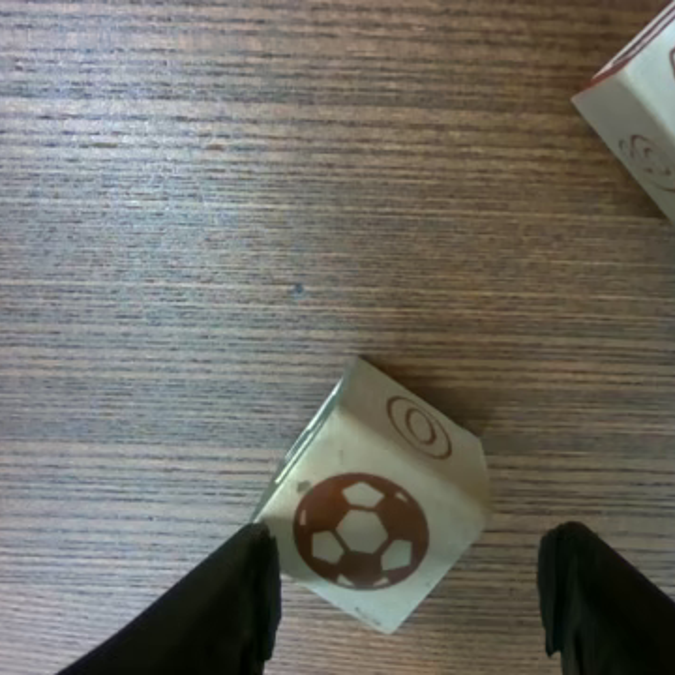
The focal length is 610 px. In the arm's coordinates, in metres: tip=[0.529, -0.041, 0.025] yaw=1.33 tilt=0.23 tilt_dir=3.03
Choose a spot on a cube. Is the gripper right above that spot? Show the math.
Cube: at (374, 507)
Where the gripper would land: (415, 549)
Error right in the image ~ -0.006 m
Error up in the image ~ 0.008 m
Image right, in the arm's axes = (cos(yaw), sin(yaw)) = (cos(1.33), sin(1.33)) = (0.238, 0.971)
Image up, in the arm's axes = (-sin(yaw), cos(yaw)) = (-0.971, 0.238)
Move = error right * image right + error up * image up = -0.006 * (0.238, 0.971) + 0.008 * (-0.971, 0.238) = (-0.009, -0.004) m
Target = tip + move = (0.529, -0.041) + (-0.009, -0.004) = (0.520, -0.045) m
Length of the move = sqrt((-0.009)**2 + (-0.004)**2) = 0.010 m
Lined up (within 0.02 m)? 0.010 < 0.02, so yes
